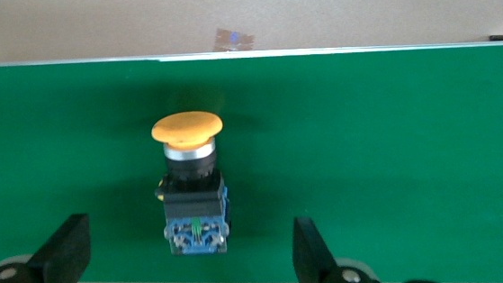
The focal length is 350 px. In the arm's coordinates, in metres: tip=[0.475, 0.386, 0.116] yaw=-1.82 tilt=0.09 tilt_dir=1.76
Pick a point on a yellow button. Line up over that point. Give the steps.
Yellow button: at (188, 183)
Spot straight below the gripper: (197, 215)
Offset right in the image: about -0.006 m
Offset up in the image: about 0.014 m
Image right, in the arm's axes = (cos(yaw), sin(yaw)) = (cos(-1.82), sin(-1.82)) = (-0.247, -0.969)
Image up, in the arm's axes = (-sin(yaw), cos(yaw)) = (0.969, -0.247)
Move = offset right * image right + offset up * image up = -0.006 * (-0.247, -0.969) + 0.014 * (0.969, -0.247) = (0.015, 0.002) m
New position = tip + move = (0.475, 0.386) + (0.015, 0.002) = (0.490, 0.388) m
Length of the move = sqrt(0.015^2 + 0.002^2) = 0.015 m
Lined up already (within 0.02 m)? 0.015 < 0.02, so yes
